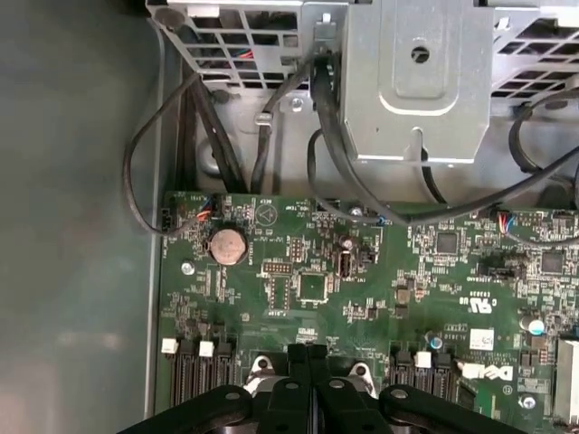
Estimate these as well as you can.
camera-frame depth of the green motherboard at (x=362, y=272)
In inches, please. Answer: 8.0
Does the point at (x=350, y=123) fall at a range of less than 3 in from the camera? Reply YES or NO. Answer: NO
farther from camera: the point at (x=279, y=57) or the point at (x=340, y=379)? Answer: point at (x=279, y=57)
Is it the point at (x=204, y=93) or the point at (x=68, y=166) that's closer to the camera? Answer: point at (x=68, y=166)
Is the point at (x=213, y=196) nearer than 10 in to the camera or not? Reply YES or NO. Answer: YES
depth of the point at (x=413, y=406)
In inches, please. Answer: 4.0
